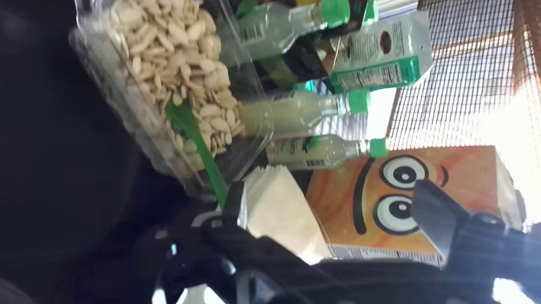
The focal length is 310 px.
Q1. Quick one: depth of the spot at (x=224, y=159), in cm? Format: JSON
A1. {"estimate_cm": 31.4}

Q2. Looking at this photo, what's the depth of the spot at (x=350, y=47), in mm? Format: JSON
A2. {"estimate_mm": 649}

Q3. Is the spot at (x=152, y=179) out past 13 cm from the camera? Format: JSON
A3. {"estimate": true}

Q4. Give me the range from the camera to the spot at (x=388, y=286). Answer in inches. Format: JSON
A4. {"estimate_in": 3.4}

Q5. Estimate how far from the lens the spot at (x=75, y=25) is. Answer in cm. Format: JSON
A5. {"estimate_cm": 23.1}

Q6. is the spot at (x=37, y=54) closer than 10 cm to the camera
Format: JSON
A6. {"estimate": false}

